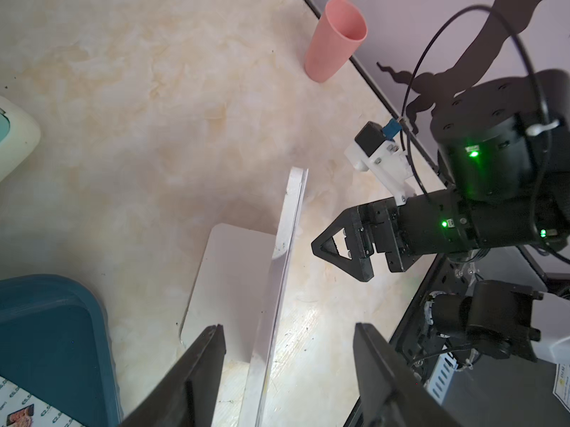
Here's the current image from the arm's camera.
What is the current distance between the fingertips and the pink cup (cm)? No need to be exact. Just the number.

43

